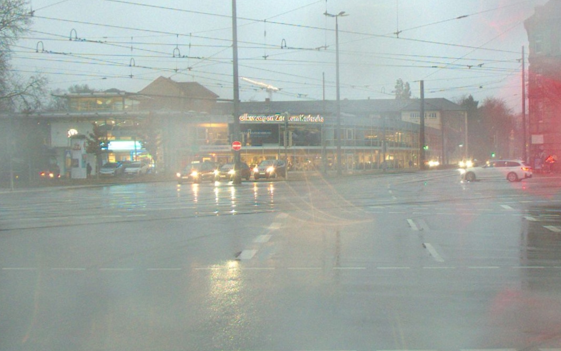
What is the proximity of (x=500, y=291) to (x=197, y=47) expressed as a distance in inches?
1883

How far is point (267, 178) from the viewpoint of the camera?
2256 inches

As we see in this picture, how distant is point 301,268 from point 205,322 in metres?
4.62

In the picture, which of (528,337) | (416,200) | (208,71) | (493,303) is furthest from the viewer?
(208,71)

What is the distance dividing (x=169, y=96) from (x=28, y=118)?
1545cm

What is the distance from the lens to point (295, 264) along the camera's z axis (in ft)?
42.5

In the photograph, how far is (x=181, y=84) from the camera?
56785 millimetres

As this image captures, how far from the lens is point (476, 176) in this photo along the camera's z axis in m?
57.2

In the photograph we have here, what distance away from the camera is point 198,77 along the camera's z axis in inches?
2235

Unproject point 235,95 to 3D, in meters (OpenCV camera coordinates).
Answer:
(-3.01, -5.11, 57.06)

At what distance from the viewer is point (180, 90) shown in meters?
56.7

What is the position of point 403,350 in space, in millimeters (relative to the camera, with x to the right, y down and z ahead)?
(1035, 1399, 7133)

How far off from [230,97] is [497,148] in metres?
20.7

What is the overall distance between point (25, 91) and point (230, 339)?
77.8 m

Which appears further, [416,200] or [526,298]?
[416,200]

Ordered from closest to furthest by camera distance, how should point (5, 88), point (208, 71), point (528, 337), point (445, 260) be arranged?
point (528, 337), point (445, 260), point (208, 71), point (5, 88)

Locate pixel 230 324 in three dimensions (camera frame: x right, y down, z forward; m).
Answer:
(-0.48, 1.37, 8.31)

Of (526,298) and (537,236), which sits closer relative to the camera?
(526,298)

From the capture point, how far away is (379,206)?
89.0 ft

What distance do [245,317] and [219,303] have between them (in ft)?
3.06

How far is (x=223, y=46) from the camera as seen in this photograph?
56631 millimetres

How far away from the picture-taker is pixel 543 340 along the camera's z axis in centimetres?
745

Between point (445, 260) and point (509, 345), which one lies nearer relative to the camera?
point (509, 345)
